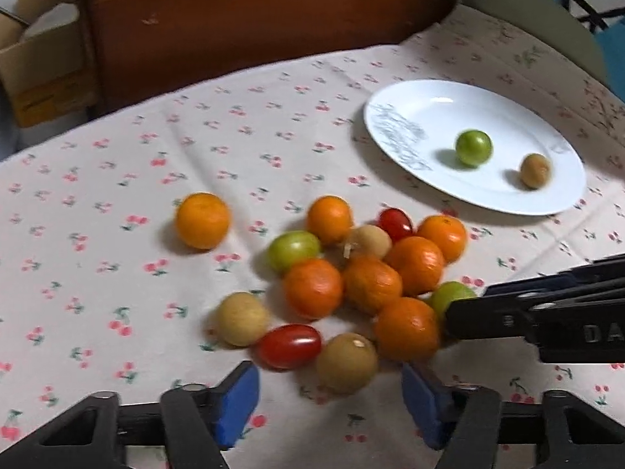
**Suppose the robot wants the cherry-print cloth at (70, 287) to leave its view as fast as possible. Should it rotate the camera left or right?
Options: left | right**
right

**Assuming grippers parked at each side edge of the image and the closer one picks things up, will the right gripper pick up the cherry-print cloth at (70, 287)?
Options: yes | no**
no

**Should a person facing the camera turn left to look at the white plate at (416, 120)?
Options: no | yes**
yes

